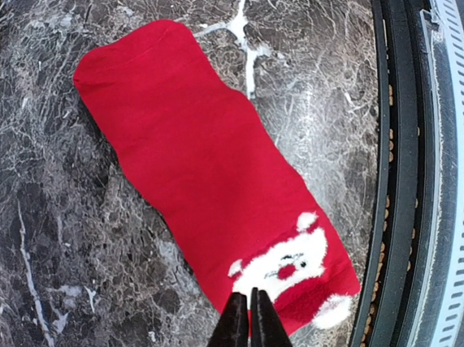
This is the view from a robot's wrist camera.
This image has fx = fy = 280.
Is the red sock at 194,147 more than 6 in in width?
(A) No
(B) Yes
A
